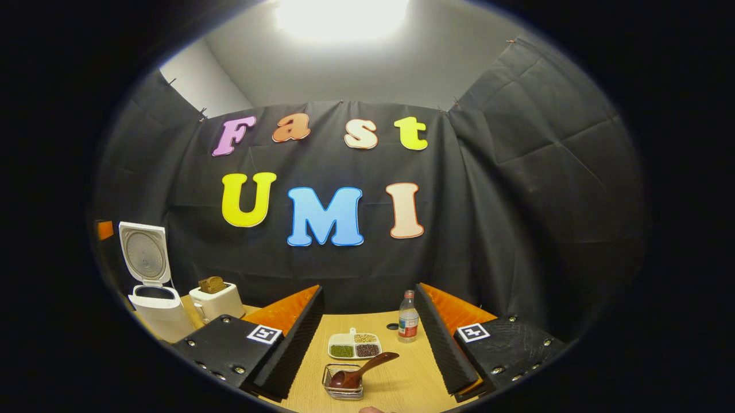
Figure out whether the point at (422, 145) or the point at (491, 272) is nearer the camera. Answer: The point at (491, 272)
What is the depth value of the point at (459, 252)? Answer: 760 mm
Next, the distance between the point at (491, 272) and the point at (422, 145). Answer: 828 mm
